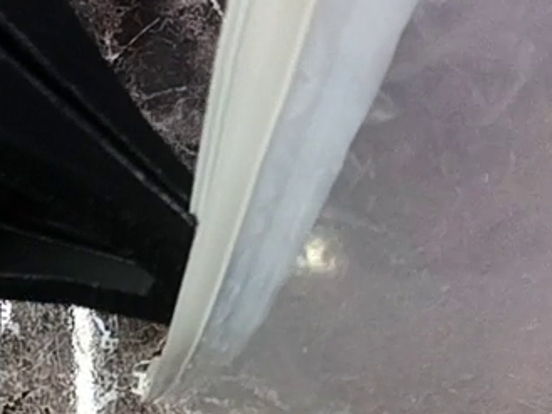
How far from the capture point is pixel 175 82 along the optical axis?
1.589 feet

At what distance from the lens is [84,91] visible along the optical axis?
0.090 meters

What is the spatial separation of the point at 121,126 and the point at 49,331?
339 mm

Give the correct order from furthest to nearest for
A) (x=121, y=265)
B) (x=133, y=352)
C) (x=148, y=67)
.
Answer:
(x=148, y=67), (x=133, y=352), (x=121, y=265)

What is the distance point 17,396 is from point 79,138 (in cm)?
34.6

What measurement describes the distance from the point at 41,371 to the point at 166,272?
0.328 meters

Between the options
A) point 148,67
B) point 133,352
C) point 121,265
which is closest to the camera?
point 121,265

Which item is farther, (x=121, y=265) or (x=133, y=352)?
(x=133, y=352)

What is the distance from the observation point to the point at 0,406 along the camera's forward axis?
359mm

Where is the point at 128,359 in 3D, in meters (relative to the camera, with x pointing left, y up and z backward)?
(0.099, -0.105, -0.374)

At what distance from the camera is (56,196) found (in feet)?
0.285

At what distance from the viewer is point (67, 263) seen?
0.101 meters

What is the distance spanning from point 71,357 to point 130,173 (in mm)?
329

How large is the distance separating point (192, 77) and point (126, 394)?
270 millimetres

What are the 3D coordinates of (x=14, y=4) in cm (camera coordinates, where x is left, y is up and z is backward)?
(4.5, 3.6, -8.9)

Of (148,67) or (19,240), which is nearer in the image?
(19,240)

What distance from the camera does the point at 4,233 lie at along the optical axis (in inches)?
4.10

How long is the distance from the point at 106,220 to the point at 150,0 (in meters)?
0.501

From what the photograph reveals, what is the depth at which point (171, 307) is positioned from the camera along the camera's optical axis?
3.85 inches

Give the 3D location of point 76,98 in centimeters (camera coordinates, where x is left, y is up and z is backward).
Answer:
(3.2, 1.8, -8.9)

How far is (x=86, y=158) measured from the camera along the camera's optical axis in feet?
0.281

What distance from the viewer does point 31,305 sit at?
0.395 metres

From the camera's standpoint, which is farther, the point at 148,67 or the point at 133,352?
the point at 148,67
